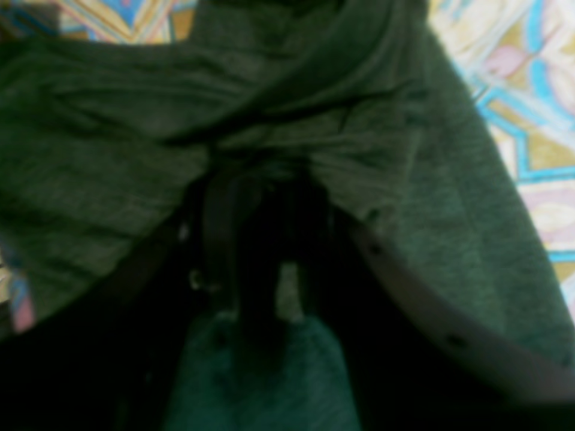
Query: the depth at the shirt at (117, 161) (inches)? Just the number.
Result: 4.8
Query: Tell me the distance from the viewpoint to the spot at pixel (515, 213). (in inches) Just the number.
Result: 4.8
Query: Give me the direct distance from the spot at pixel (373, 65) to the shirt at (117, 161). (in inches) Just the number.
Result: 3.9
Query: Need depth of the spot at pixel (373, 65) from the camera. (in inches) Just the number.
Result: 4.4
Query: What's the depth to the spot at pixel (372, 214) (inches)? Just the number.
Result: 4.6
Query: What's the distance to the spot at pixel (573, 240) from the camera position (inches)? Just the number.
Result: 5.2
